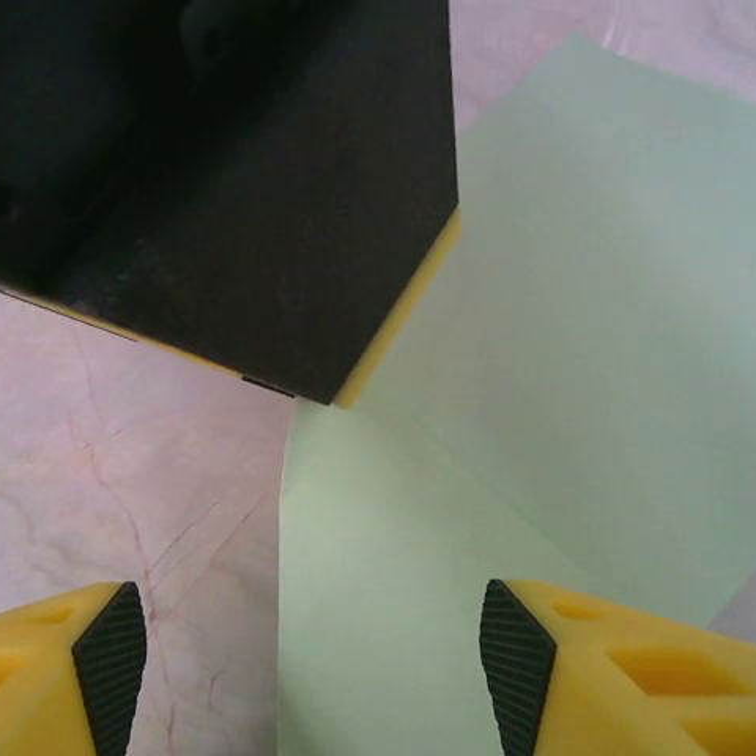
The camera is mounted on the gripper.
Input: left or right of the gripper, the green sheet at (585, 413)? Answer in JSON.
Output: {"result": "right"}
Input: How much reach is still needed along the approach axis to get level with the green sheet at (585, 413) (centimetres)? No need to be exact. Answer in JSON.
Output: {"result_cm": 8}
